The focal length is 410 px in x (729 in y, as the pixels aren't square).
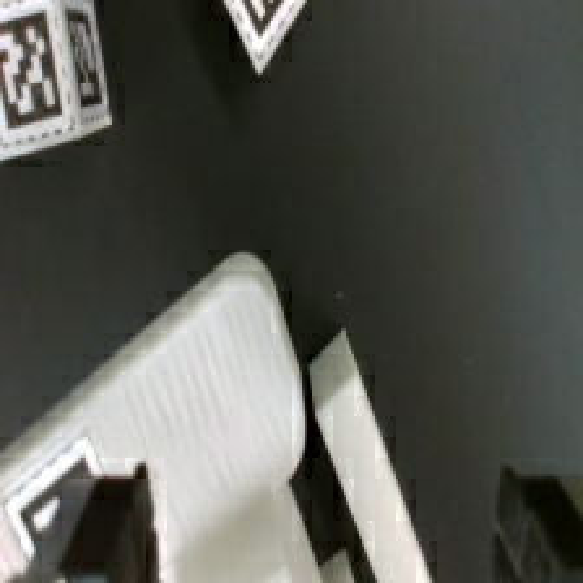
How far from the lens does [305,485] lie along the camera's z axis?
8.25 inches

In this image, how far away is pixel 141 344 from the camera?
10.8 cm

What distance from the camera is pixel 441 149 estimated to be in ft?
0.61

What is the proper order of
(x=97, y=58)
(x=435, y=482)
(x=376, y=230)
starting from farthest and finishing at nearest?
(x=435, y=482) → (x=376, y=230) → (x=97, y=58)

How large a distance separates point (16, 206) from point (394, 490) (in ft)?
0.58

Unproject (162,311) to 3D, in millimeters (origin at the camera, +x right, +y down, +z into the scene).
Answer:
(-61, 6, 190)

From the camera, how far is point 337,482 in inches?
8.29

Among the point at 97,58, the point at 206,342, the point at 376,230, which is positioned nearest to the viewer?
the point at 206,342

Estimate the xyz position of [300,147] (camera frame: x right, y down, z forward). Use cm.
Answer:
(0.2, -3.5, 18.2)

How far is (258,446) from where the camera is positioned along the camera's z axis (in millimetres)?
109

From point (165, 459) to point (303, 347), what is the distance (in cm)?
9.7

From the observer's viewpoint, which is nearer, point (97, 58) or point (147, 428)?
point (147, 428)

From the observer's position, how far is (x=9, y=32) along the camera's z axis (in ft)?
0.46

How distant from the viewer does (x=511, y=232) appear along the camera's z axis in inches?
7.65

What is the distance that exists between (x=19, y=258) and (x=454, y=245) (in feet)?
0.65

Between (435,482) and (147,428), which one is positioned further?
(435,482)

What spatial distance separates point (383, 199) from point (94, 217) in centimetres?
12.9

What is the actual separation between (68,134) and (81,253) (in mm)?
46

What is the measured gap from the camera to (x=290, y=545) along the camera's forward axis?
11.1cm

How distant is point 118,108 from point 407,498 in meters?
0.17

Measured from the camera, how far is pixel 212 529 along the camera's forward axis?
112 mm

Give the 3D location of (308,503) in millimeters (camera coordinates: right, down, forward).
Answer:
(7, 63, 211)
